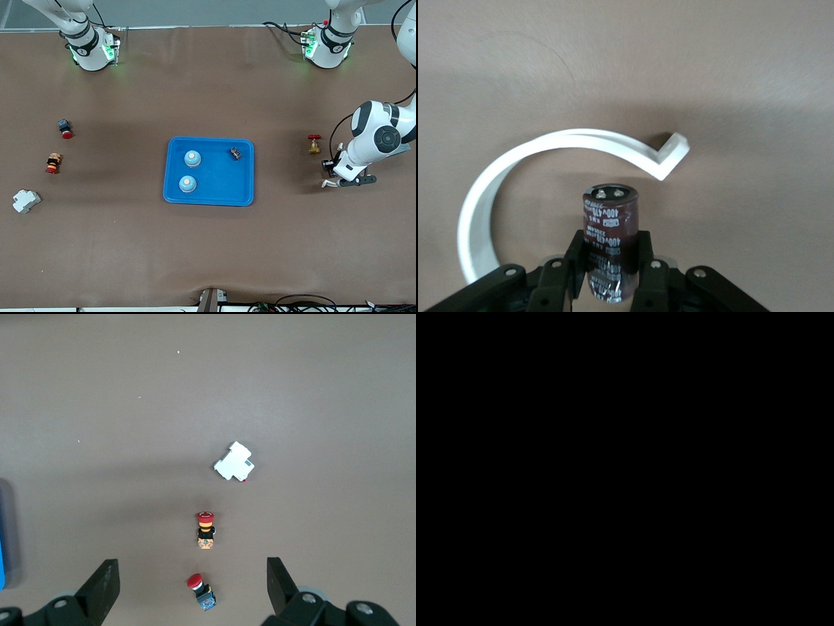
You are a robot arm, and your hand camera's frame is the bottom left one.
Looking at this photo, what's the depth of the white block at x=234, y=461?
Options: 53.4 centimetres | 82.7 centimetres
53.4 centimetres

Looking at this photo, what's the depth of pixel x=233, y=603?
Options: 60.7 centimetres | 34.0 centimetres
60.7 centimetres

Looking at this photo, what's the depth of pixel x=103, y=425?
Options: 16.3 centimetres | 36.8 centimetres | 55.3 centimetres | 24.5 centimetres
55.3 centimetres

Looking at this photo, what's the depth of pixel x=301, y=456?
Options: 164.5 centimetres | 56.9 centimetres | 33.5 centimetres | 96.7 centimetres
56.9 centimetres

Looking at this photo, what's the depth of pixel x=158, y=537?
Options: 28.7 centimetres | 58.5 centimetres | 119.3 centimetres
58.5 centimetres

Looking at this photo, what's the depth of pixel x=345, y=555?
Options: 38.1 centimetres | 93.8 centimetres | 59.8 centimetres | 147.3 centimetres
59.8 centimetres

